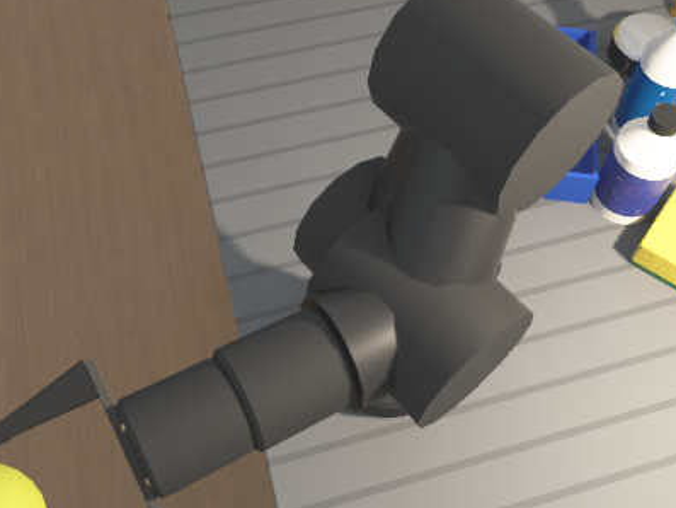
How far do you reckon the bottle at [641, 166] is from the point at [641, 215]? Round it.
9 cm

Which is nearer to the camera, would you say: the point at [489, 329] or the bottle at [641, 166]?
The closer one is the point at [489, 329].

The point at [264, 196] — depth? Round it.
Somewhere near 79 cm.

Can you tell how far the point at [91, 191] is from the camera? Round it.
Close to 186 cm.

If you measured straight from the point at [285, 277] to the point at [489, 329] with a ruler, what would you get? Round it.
Estimated: 34 cm.

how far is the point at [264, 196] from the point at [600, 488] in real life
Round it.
approx 44 cm

